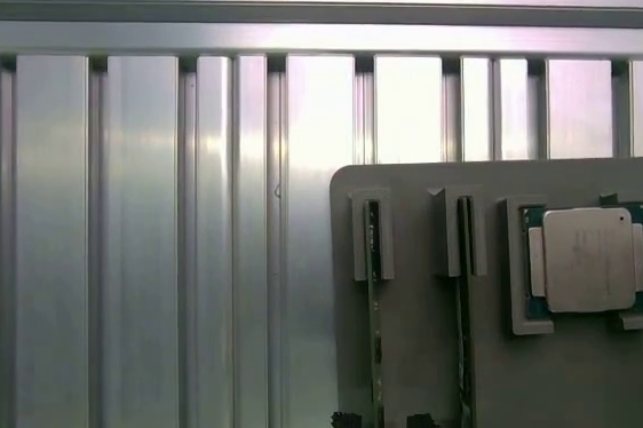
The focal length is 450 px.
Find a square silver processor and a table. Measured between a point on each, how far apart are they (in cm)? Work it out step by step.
Square silver processor: pixel (587, 260), depth ≈ 18.4 cm
Table: pixel (148, 267), depth ≈ 19.7 cm
Offset across the image ≈ 18.6 cm
Depth offset = 19.7 − 18.4 = 1.3 cm
Straight-line distance = √(offset across the image² + depth offset²) = √(18.6² + 1.3²) = 18.6 cm
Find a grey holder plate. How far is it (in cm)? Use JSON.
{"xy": [570, 415], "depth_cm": 19.6}
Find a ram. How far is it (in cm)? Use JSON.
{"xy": [375, 323], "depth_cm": 18.2}
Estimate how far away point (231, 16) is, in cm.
20.3
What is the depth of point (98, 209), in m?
0.197
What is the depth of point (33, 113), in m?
0.197
